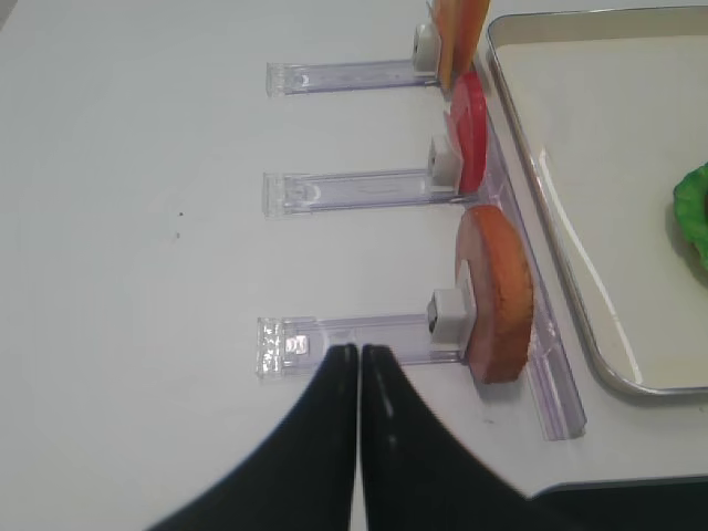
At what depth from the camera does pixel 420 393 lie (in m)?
0.322

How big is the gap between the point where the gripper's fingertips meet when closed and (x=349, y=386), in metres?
0.025

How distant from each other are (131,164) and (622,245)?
0.376m

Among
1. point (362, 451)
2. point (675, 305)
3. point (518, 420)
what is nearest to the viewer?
point (362, 451)

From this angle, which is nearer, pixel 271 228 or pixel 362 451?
pixel 362 451

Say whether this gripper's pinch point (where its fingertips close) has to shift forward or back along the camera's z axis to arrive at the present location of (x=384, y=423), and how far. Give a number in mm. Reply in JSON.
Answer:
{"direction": "back", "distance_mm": 37}

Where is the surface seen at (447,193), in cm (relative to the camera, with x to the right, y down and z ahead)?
(6.9, -3.6, 40.7)

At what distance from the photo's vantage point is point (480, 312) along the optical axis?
282 millimetres

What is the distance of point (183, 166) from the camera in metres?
0.435

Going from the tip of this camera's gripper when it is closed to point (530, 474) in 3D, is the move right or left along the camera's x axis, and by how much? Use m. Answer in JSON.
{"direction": "right", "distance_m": 0.094}

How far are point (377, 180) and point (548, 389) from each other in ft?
0.633

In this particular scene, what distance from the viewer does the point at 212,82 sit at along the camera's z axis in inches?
19.55

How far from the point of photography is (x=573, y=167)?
0.425 m

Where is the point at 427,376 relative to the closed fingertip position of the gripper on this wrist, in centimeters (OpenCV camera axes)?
(4.3, 5.4, 20.7)

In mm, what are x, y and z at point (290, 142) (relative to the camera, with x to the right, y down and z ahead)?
(-54, -82, 448)

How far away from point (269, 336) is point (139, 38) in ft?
1.193

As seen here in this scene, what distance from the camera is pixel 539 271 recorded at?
0.366 m

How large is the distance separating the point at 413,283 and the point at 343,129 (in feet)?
0.524

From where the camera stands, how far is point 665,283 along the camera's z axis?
1.192 ft

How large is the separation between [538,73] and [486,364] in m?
0.318

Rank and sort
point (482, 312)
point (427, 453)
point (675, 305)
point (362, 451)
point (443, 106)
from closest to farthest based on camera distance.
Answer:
point (427, 453) → point (362, 451) → point (482, 312) → point (675, 305) → point (443, 106)

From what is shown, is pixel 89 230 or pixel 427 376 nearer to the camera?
pixel 427 376

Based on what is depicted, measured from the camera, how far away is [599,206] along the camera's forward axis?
0.402 m

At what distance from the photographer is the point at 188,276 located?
1.226 feet

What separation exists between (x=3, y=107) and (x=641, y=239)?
0.533 meters

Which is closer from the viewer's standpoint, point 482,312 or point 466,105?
point 482,312

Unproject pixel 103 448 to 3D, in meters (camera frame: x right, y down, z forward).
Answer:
(-0.142, 0.117, 0.308)
